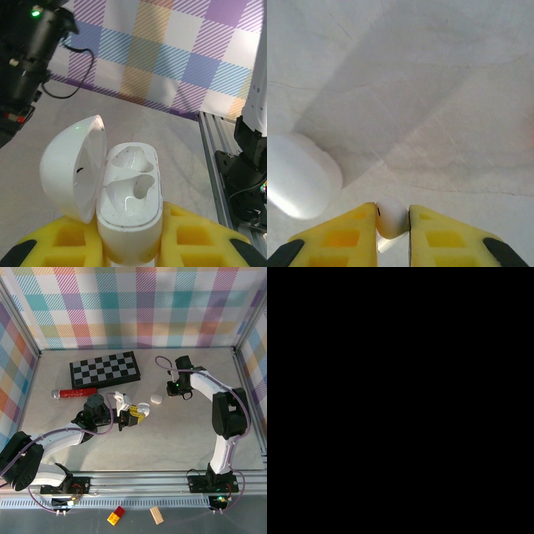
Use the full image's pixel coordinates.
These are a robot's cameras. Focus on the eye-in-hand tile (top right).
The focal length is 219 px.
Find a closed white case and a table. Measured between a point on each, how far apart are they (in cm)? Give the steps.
Closed white case: at (295, 175), depth ≈ 12.7 cm
Table: at (448, 83), depth ≈ 12.9 cm
Difference in the image plane ≈ 10.5 cm
Depth difference = 12.9 − 12.7 = 0.2 cm
Total distance = √(difference in the image plane² + depth difference²) = √(10.5² + 0.2²) = 10.5 cm
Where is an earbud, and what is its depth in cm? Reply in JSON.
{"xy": [392, 216], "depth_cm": 8.2}
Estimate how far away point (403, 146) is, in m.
0.139
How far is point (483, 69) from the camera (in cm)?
12.4
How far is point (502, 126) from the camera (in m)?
0.125
